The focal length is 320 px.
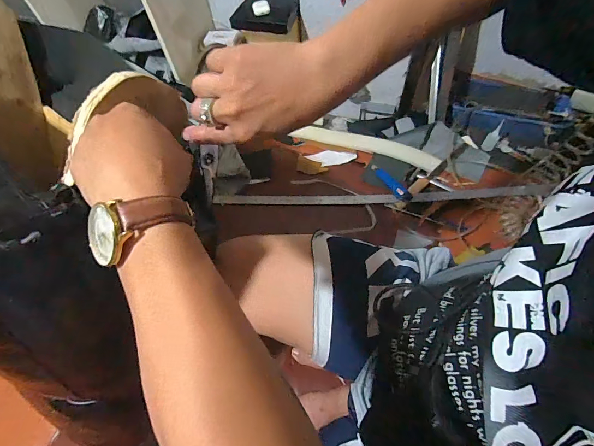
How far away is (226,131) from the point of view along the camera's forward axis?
0.320 metres

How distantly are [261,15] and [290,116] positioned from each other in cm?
71.4

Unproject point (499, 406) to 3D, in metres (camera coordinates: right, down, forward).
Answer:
(0.170, 0.155, 0.272)

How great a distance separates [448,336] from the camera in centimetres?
35.1

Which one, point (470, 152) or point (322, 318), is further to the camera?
point (470, 152)

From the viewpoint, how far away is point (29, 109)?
59.6 cm

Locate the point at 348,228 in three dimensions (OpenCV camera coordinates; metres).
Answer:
(0.148, 0.015, 0.925)

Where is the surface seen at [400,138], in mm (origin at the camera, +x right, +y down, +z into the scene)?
(329, -270, 1028)

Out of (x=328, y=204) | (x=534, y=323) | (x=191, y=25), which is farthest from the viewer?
(x=191, y=25)

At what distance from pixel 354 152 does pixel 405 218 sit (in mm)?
270

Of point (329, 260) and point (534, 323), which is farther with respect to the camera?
point (329, 260)

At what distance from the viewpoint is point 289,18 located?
89.3 centimetres

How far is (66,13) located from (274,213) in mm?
1081

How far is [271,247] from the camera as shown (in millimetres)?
499

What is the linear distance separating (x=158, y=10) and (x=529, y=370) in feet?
3.974

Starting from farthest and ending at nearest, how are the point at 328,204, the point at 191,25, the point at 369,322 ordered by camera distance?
1. the point at 191,25
2. the point at 328,204
3. the point at 369,322

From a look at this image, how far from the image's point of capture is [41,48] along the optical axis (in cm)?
57.4

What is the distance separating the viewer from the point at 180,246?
20.4 cm

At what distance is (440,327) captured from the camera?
0.363 m

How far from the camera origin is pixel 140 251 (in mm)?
198

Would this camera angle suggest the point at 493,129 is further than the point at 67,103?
Yes

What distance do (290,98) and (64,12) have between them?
1361 mm

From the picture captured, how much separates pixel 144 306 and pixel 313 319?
31.7 cm
